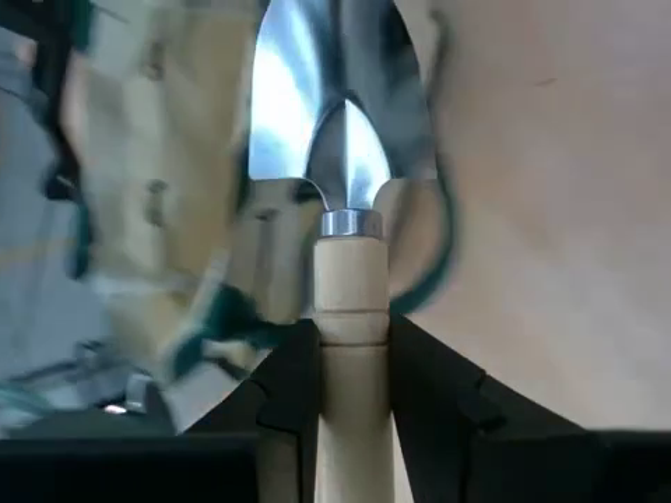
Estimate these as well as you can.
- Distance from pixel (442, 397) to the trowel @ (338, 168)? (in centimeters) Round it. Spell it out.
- Five centimetres.
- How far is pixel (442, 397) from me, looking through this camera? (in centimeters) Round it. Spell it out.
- Seven centimetres.
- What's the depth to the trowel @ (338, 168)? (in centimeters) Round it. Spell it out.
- Ten centimetres.
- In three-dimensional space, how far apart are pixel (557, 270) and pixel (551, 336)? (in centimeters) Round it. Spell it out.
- Three centimetres.
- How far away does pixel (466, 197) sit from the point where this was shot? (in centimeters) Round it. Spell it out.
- Twenty-five centimetres.
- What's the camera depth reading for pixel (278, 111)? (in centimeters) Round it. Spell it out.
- Ten centimetres.
